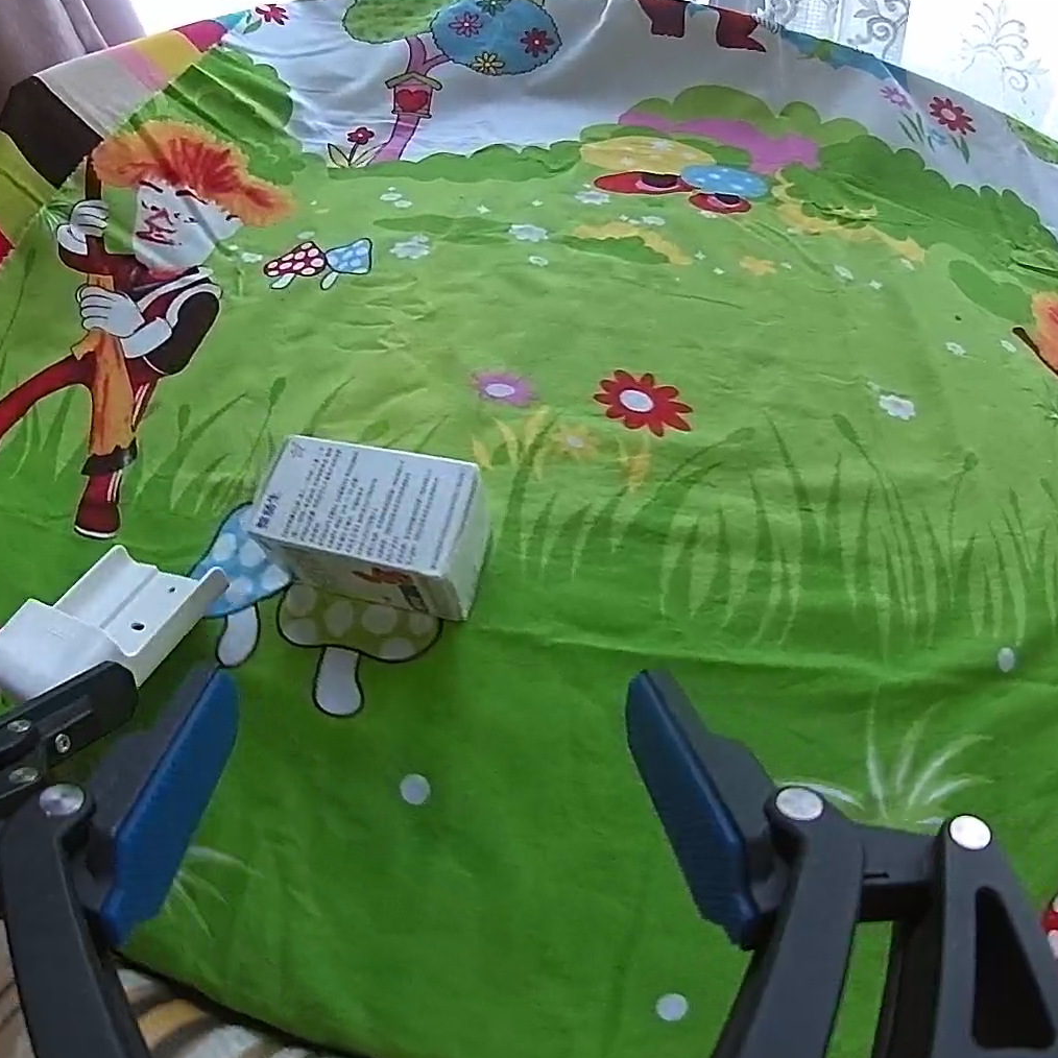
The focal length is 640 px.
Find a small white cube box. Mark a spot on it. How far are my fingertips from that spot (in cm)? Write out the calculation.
Where the fingertips would meet: at (439, 676), depth: about 12.9 cm
Small white cube box: at (385, 526), depth: about 19.2 cm
Forward = object depth - fingertip depth = 19.2 - 12.9 = 6.3 cm
Right of the fingertips: about -1.6 cm
Down from the fingertips: about -2.8 cm
Total distance = sqrt(forward^2 + right^2 + down^2) = sqrt(6.3^2 + (-1.6)^2 + (-2.8)^2) = 7.1 cm
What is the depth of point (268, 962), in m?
0.16
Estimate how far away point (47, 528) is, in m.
0.25
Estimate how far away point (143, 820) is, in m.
0.07
